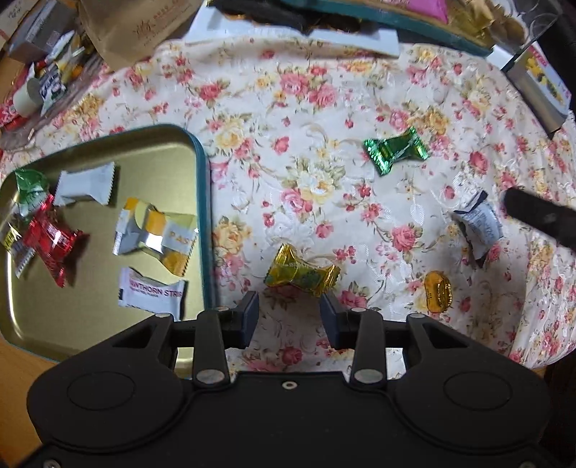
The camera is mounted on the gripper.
What's the camera's distance to the brown paper bag near (136,28)? Roughly is fine.
18 centimeters.
At what distance from the camera does the small gold candy near (437,291) appear? Roughly is fine.
21 centimeters.
What depth would a depth sensor at the camera report for the teal-rimmed gold tin near (203,201)? Roughly is fine.
19 centimeters.
Is the green candy near (395,150) at less than 36 centimeters from the camera? True or false?
True.
Find the distance between the gold-wrapped candy near (301,276) and the camera. Roughly is fine.
21 centimeters.
Please identify which of the surface at (145,238) and the surface at (195,107) is nearest the camera.
The surface at (145,238).
What's the range from the camera to the surface at (325,125)? Roughly is fine.
22 centimeters.
Is the blue-white packet near (478,224) less than 30 centimeters from the camera? True or false?
True.
